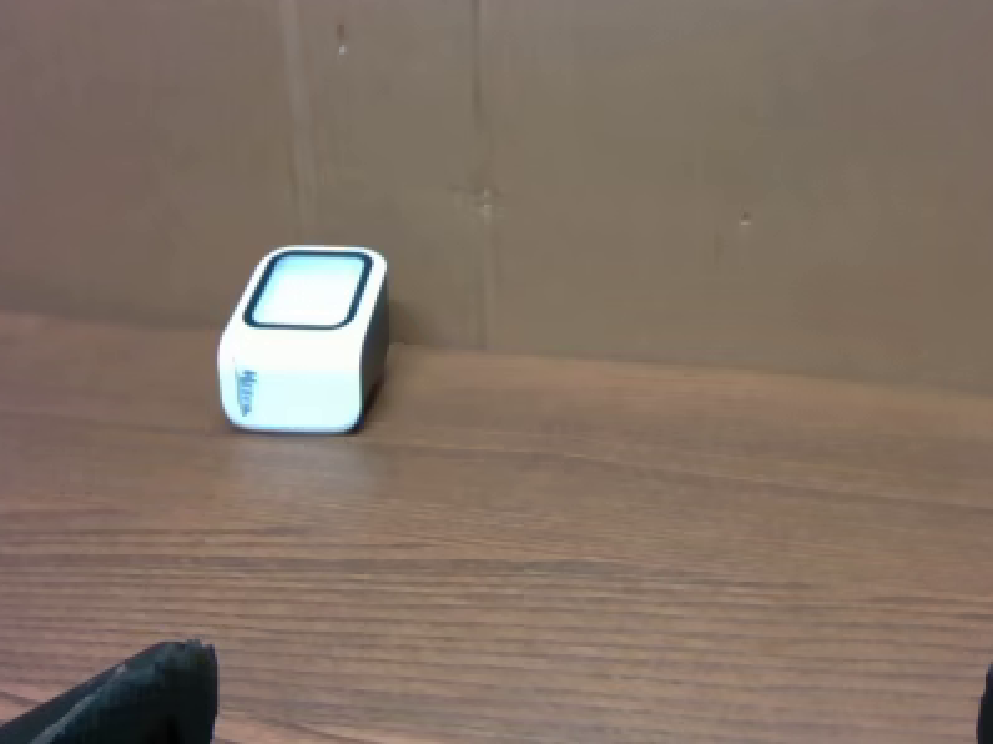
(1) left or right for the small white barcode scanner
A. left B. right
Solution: A.
